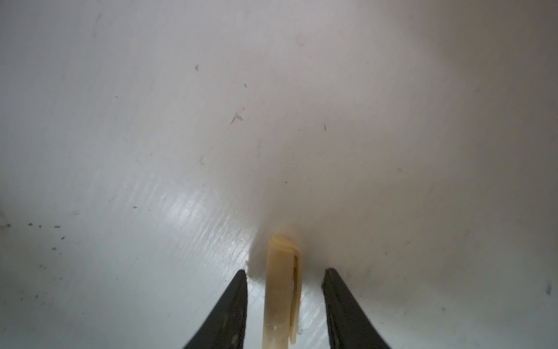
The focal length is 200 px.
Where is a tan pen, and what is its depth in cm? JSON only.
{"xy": [283, 278], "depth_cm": 9.3}
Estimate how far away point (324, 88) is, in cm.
8.5
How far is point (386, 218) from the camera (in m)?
0.091
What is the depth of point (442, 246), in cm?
9.0
